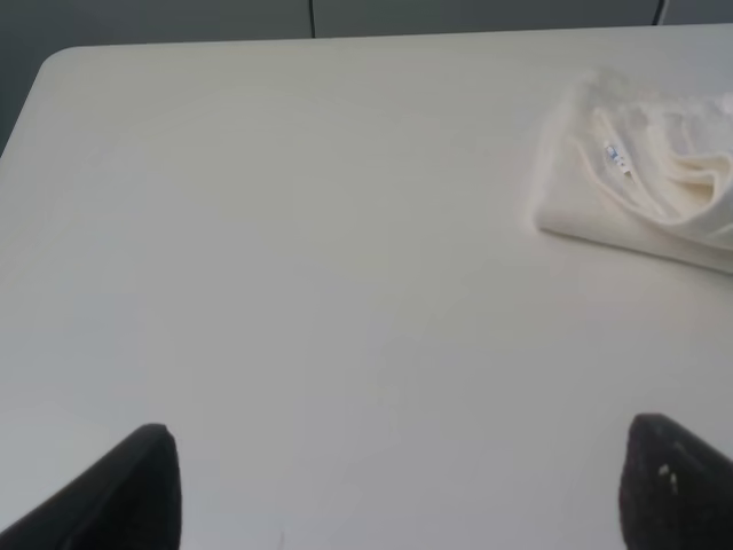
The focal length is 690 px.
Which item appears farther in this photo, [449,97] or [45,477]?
[449,97]

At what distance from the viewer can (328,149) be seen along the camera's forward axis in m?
0.562

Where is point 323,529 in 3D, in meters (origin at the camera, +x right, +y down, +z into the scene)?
(-0.022, 0.136, 0.368)

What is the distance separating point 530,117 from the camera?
0.582 meters

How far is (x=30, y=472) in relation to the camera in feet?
1.280

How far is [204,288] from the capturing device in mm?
473

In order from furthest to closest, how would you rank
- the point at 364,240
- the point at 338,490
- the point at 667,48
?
the point at 667,48 > the point at 364,240 > the point at 338,490

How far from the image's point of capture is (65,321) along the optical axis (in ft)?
1.496

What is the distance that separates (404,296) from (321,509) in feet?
0.499

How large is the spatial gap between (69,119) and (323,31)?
306 millimetres

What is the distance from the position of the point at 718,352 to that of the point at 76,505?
0.432m

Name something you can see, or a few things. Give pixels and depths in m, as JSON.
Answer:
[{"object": "towel", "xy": [640, 183], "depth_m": 0.483}]

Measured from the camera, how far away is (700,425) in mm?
404

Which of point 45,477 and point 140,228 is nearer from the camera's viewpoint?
point 45,477

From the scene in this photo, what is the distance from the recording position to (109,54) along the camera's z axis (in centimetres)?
65.5

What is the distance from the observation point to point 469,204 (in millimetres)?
520

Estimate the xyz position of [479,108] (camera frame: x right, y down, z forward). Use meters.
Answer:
(0.096, -0.138, 0.591)

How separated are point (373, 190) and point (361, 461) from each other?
0.219 metres
